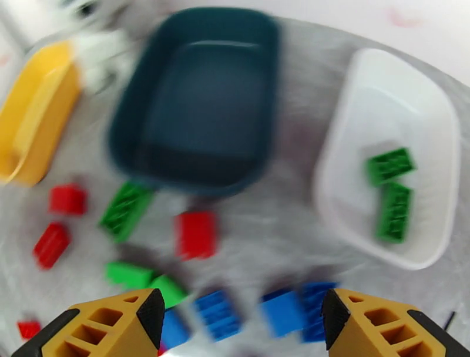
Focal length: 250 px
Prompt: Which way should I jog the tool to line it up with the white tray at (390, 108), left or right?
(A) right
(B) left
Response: (A)

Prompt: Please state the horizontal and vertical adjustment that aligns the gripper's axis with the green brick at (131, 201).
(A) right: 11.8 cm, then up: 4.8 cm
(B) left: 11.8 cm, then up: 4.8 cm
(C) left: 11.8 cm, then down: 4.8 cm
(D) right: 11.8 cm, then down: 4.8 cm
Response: (C)

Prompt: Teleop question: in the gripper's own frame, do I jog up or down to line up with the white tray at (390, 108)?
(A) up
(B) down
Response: (A)

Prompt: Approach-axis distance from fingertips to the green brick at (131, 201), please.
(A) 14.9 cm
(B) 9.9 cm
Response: (A)

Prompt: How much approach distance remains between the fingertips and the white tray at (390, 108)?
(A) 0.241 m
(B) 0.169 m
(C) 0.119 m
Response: (A)

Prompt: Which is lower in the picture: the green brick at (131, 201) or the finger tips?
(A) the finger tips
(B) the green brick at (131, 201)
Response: (A)

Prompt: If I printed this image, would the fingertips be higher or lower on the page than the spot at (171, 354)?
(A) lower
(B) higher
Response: (B)

